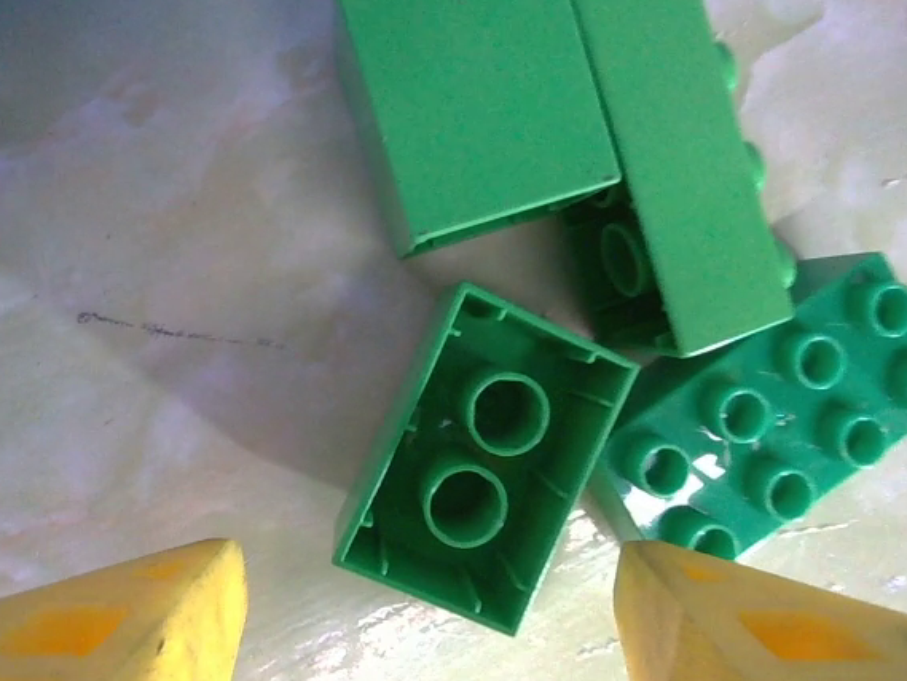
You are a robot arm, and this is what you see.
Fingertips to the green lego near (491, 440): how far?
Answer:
17 millimeters
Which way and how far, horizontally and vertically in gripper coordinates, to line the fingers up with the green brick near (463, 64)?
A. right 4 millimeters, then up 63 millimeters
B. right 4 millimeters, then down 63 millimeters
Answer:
A. right 4 millimeters, then up 63 millimeters
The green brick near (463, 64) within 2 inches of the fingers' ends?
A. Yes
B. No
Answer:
B. No
